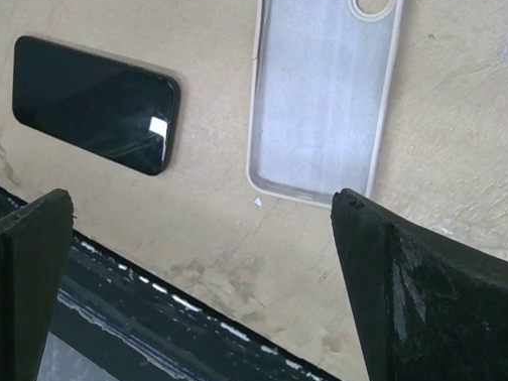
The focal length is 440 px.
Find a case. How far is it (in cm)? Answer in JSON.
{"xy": [325, 30], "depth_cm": 24.2}
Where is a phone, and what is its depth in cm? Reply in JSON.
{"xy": [96, 101], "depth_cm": 31.3}
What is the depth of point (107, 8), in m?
0.299
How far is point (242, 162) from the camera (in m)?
0.286
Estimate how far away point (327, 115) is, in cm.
25.4
